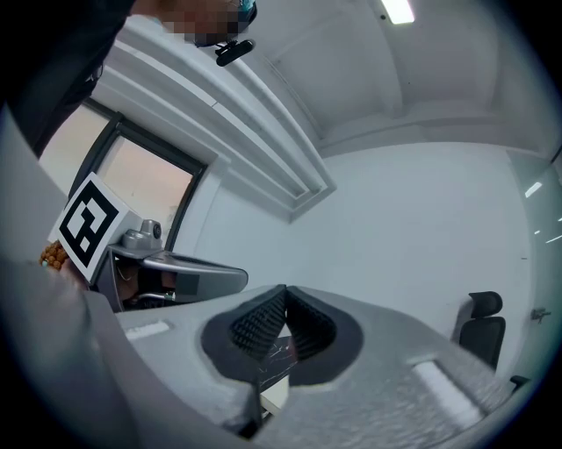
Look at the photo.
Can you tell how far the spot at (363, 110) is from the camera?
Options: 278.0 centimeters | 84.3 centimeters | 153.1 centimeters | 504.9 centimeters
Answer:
153.1 centimeters
